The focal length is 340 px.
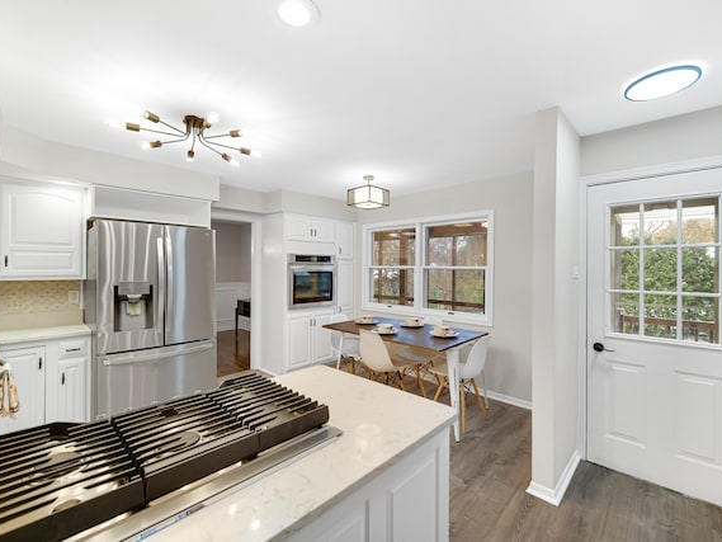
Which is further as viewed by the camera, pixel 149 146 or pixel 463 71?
pixel 149 146

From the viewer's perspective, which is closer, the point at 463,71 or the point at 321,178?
the point at 463,71

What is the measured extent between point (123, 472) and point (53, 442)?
0.90ft

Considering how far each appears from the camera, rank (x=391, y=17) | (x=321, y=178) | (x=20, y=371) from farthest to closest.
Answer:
1. (x=321, y=178)
2. (x=20, y=371)
3. (x=391, y=17)

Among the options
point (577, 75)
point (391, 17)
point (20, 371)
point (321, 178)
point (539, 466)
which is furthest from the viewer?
point (321, 178)

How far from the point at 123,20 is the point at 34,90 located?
1.04 meters

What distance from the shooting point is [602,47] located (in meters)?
1.46

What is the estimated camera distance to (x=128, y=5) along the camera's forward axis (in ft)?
4.37

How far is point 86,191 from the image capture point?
117 inches

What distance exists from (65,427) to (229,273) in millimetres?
6803

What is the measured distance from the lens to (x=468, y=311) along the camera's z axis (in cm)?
398

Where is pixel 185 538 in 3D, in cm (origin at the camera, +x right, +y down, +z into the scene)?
(-34, 53, 69)

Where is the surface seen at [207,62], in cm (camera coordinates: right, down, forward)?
(-75, -102, 169)

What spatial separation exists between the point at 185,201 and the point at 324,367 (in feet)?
8.61

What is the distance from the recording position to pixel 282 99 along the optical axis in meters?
2.04

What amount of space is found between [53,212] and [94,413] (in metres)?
1.64

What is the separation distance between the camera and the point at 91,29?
57.9 inches

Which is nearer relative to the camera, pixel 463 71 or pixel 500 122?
pixel 463 71

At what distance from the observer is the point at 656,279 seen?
2.13 m

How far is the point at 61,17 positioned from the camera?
141 cm

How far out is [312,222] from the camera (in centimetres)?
459

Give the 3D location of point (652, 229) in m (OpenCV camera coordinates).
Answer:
(1.91, -0.27, 2.14)

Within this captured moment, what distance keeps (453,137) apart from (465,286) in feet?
6.49
